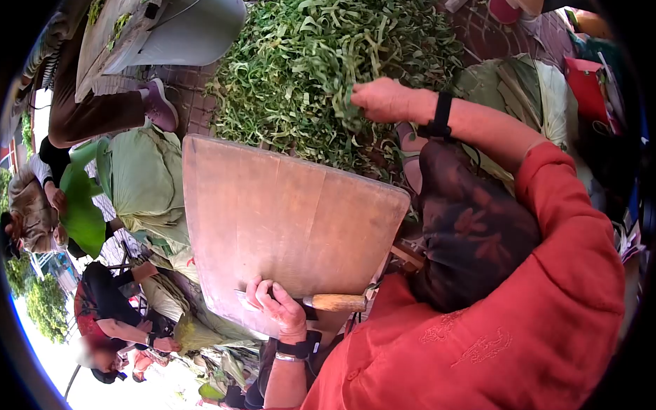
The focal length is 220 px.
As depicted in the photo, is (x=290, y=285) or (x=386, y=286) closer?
(x=290, y=285)

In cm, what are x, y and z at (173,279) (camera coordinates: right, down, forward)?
(-90.3, 45.0, 96.8)

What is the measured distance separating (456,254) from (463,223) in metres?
0.033

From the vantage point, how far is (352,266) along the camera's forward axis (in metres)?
0.311

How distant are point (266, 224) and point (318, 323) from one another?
249 millimetres

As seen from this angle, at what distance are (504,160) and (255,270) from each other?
42.6cm

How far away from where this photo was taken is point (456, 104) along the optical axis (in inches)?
9.30

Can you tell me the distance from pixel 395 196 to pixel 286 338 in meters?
0.307

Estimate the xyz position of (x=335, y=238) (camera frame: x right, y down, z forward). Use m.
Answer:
(0.010, 0.046, 0.292)

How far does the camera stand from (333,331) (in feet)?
1.343

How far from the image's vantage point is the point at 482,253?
131 mm

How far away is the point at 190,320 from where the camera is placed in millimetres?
959

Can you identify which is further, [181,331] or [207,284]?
[181,331]

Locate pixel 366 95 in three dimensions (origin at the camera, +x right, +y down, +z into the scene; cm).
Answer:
(6.0, -16.8, 29.7)

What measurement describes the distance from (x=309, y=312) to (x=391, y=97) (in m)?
0.403

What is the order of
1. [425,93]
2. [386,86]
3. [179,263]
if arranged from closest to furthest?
1. [425,93]
2. [386,86]
3. [179,263]

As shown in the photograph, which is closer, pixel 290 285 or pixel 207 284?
pixel 290 285

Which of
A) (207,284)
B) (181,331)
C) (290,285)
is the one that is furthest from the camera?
(181,331)

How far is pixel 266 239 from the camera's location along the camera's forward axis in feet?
1.016

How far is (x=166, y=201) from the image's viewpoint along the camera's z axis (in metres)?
0.558

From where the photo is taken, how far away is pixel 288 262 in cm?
32.4

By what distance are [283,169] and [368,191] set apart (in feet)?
0.344

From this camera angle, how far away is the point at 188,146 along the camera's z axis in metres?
0.256
